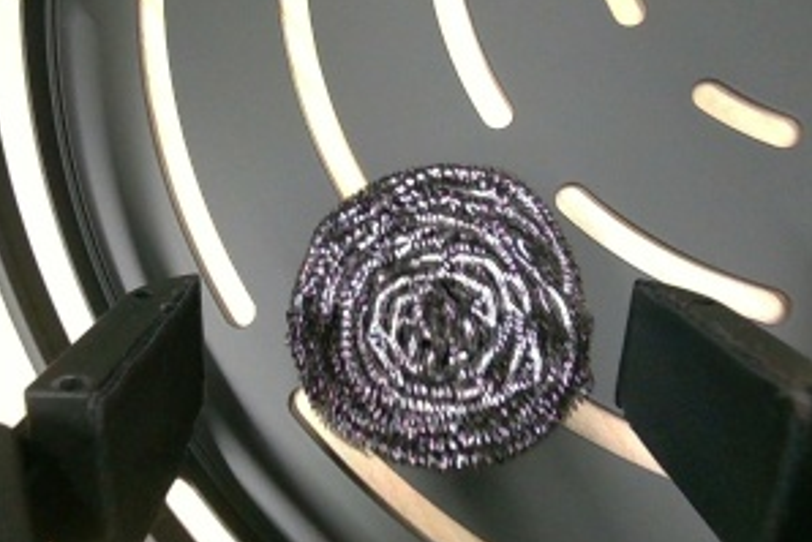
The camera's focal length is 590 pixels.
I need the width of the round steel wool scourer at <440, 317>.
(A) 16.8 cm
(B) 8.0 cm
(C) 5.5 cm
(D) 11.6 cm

(C)

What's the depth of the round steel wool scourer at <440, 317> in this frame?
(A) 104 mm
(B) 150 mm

(A)

